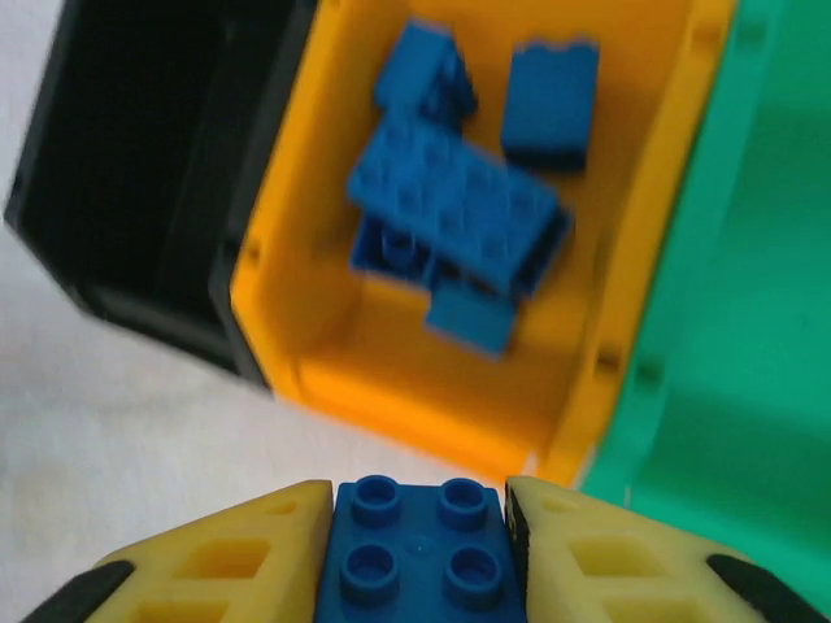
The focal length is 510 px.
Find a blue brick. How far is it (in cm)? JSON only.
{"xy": [477, 210], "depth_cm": 17.1}
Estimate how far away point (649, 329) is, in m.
0.128
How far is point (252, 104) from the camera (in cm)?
26.5
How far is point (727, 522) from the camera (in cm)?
15.0
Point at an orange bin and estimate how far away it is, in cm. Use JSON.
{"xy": [342, 343], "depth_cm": 22.6}
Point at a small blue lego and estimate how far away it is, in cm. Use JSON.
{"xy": [425, 83], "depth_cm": 18.3}
